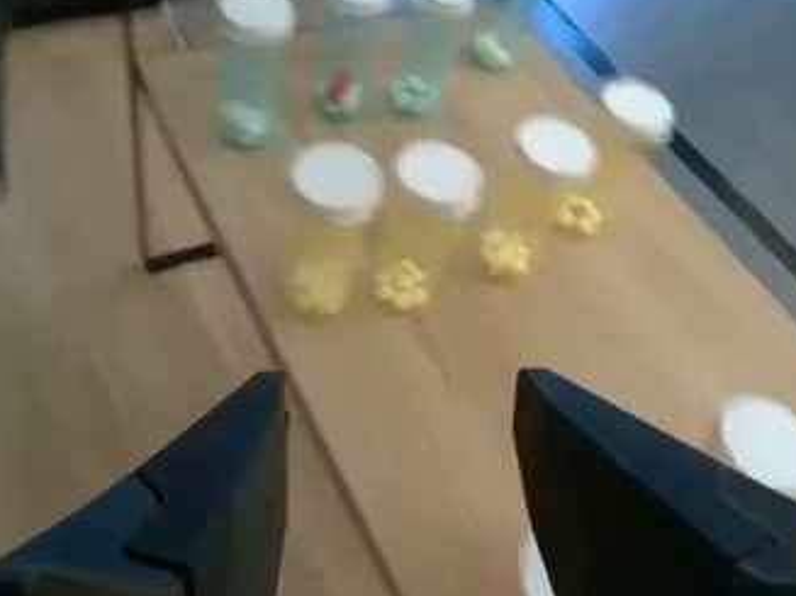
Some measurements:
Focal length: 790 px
[request] answer left or right: which way must the pale blue white-capped bottle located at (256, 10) move to be horizontally centred in the image?
[reply] Right.
[request] gripper left or right of the white cap located at (337, 178)?
[reply] Right.
[request] Which vertical direction in the image is the pale blue white-capped bottle from the white cap located at (337, 178)? Answer up or down.
[reply] Up.
